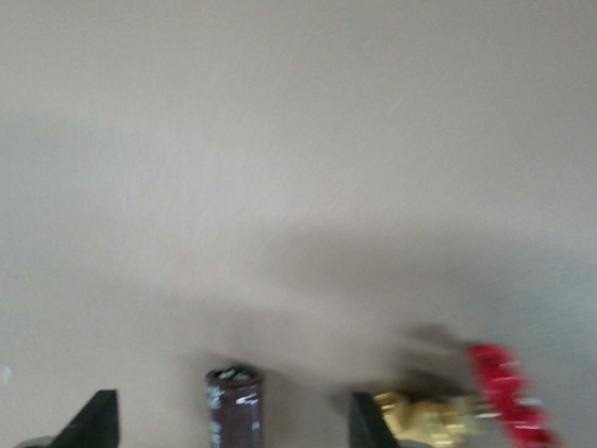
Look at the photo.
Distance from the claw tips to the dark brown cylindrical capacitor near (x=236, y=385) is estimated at 3.0 cm.
